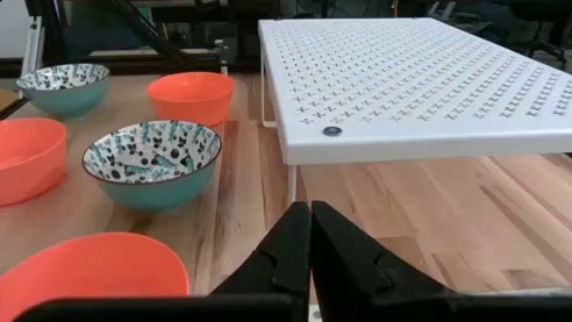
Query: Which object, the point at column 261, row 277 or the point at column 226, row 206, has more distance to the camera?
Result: The point at column 226, row 206
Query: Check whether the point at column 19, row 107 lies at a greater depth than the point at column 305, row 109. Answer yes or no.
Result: Yes
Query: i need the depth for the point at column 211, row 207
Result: 35.2 centimetres
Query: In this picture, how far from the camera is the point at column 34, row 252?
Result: 29.7 centimetres
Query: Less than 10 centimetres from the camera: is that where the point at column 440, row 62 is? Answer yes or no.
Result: No
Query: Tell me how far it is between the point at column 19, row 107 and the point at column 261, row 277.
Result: 63.2 centimetres
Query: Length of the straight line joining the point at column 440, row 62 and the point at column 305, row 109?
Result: 15.6 centimetres
